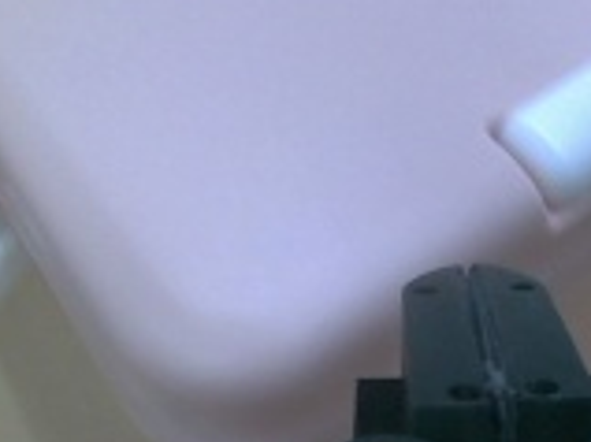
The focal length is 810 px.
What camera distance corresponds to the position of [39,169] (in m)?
0.147

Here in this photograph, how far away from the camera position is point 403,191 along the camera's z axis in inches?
5.23

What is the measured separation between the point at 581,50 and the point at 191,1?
0.252 feet

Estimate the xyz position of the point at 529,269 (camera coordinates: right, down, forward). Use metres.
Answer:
(0.042, 0.009, 0.140)

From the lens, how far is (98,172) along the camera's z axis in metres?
0.143

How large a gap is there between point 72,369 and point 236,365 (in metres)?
0.191

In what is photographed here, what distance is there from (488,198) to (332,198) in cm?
2.6

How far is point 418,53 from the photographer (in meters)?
0.151

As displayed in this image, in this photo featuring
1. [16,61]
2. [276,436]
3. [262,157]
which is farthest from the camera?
[16,61]

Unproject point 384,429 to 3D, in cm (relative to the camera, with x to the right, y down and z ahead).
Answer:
(1.0, 2.2, 8.4)

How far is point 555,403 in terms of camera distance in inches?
2.96

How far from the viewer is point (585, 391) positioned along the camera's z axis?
0.250 feet

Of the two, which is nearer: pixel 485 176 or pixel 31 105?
pixel 485 176

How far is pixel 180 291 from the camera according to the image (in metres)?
0.127

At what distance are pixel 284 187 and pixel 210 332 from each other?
2.9 cm

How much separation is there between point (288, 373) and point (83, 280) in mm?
39

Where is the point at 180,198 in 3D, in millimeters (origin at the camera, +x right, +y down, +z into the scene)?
(-18, -3, 138)

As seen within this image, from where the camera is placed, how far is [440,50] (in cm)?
15.1

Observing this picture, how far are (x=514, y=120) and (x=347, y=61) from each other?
3.4 cm

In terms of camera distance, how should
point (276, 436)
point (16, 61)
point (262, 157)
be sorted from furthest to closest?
point (16, 61)
point (262, 157)
point (276, 436)

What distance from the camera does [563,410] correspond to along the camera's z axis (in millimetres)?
75

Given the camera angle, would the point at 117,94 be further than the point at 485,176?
Yes
